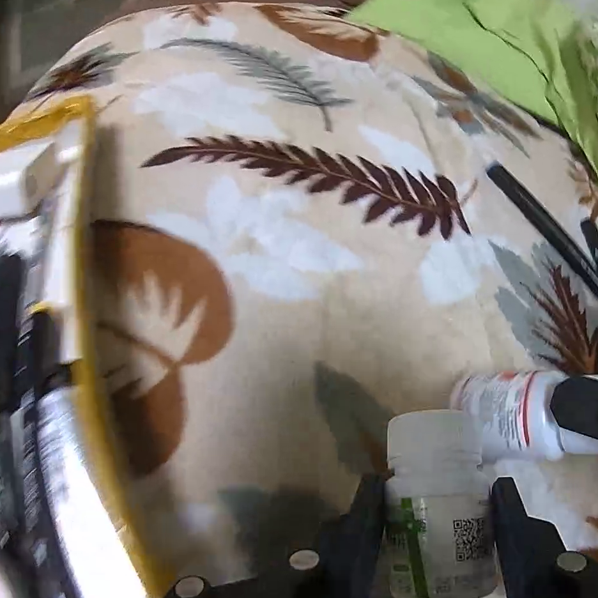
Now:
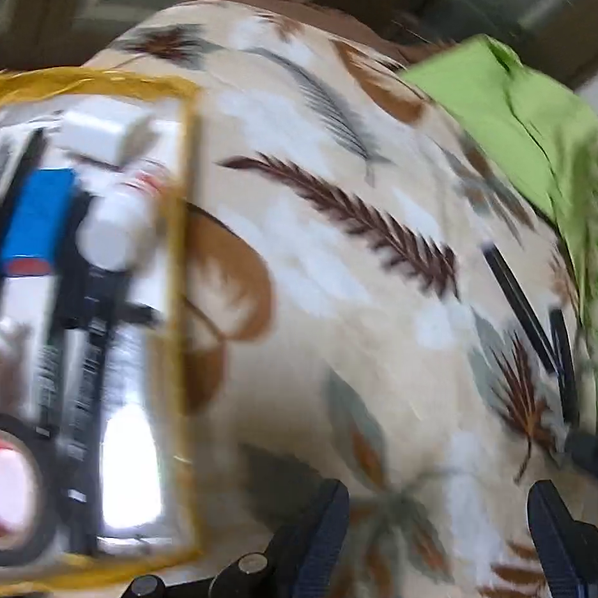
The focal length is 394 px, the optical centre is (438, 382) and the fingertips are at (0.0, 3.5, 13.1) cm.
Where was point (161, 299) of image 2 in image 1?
[76, 348]
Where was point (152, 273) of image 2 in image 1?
[67, 320]
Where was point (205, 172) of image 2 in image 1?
[126, 181]
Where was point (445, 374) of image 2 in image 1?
[471, 328]
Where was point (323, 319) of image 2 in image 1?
[298, 303]
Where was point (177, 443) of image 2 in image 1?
[123, 516]
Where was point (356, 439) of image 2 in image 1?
[369, 441]
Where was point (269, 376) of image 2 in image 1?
[241, 395]
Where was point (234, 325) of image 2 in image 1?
[187, 345]
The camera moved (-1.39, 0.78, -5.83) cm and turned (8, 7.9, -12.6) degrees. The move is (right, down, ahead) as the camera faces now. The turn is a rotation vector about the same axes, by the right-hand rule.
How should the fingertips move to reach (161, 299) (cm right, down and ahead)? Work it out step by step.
Same point in image 1: (76, 348)
Lens distortion: too large to triangulate
Depth ≈ 14.7 cm
Right of the camera ≈ -12.9 cm
Down from the camera ≈ -3.9 cm
From the fingertips = (right, down, depth) - fingertips = (-12.9, -3.9, 14.7) - (0.0, 3.5, 13.1) = (-12.9, -7.4, 1.6) cm
Is that point where the fingertips would close? no
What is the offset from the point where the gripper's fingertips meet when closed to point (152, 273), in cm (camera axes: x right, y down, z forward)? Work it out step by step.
Same point in image 1: (67, 320)
Lens distortion: too large to triangulate
Depth ≈ 14.7 cm
Right of the camera ≈ -13.7 cm
Down from the camera ≈ -5.3 cm
From the fingertips = (right, down, depth) - fingertips = (-13.7, -5.3, 14.7) - (0.0, 3.5, 13.1) = (-13.7, -8.8, 1.6) cm
Is that point where the fingertips would close? no
